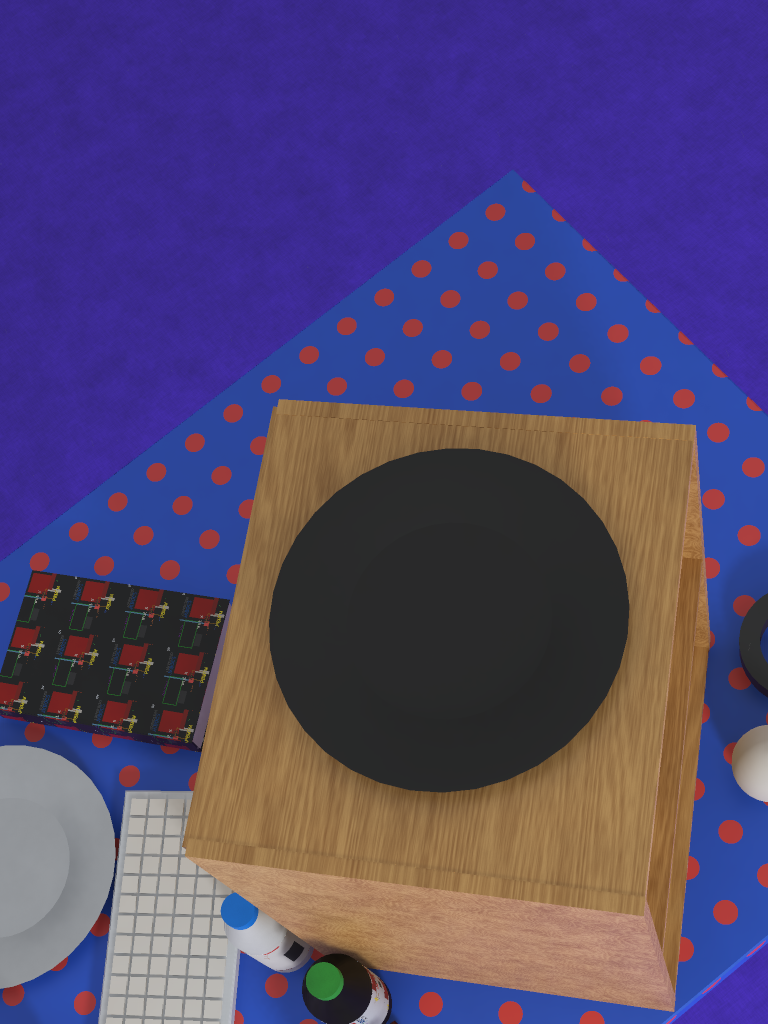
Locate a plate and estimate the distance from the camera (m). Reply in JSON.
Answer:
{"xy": [449, 620], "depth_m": 1.209}

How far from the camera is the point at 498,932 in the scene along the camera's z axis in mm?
1270

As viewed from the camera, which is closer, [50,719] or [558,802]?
[558,802]

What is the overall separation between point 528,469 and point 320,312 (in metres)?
1.74

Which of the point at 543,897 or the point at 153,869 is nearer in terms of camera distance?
the point at 543,897

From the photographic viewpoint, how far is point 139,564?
1.81 meters

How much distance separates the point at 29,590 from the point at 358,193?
141.9 centimetres

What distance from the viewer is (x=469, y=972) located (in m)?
1.51

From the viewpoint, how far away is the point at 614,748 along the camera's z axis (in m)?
1.15

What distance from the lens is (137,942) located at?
5.369 ft

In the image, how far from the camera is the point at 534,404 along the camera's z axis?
5.902ft

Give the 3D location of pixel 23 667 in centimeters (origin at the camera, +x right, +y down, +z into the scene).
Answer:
(-36.9, 15.9, 175.5)

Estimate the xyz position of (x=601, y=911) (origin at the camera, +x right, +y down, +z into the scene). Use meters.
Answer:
(0.141, 0.260, 1.116)

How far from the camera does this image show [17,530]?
113.30 inches

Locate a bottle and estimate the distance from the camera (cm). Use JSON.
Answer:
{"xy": [345, 992], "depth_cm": 146.5}

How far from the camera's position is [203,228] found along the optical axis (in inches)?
119.99

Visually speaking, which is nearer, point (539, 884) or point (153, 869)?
point (539, 884)

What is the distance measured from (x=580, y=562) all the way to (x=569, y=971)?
0.40 meters

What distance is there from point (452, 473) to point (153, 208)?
1969 mm
